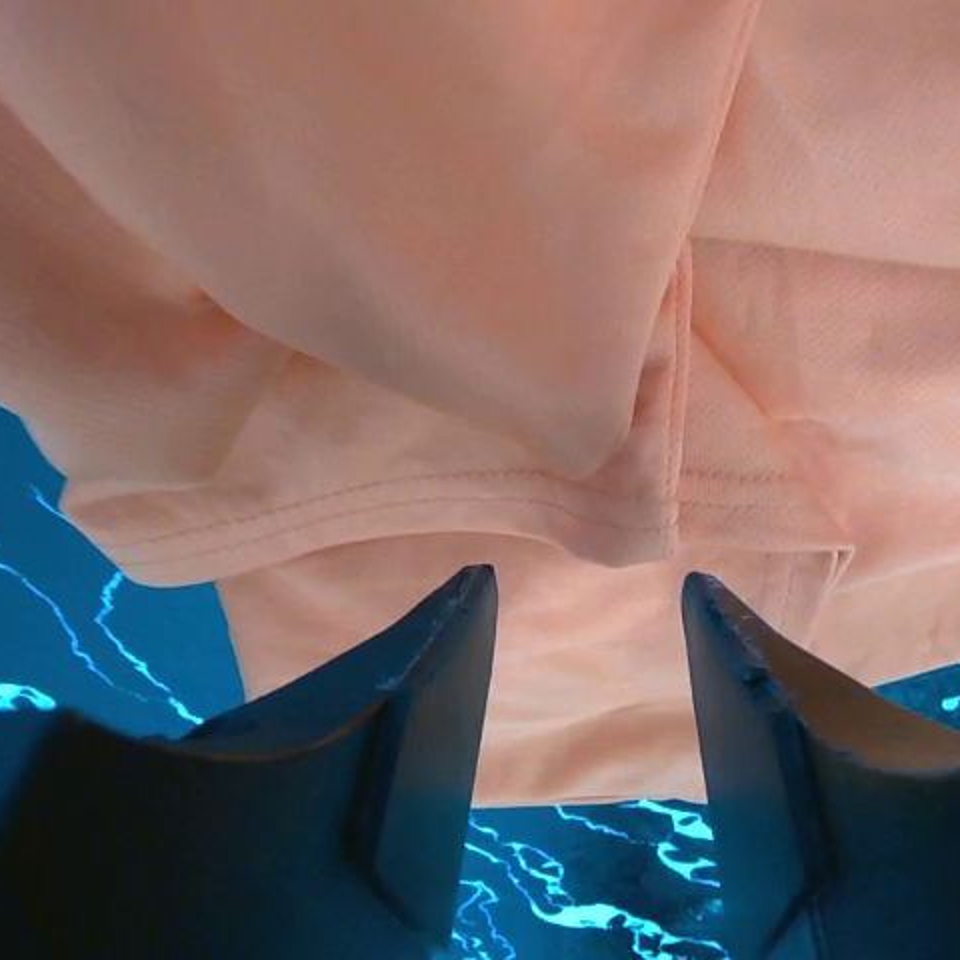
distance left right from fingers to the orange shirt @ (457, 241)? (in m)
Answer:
left 0.022 m
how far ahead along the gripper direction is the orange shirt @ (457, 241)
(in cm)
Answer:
3.4 cm
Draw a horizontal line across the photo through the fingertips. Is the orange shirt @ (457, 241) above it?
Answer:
yes
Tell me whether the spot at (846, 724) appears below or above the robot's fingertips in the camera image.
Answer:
below
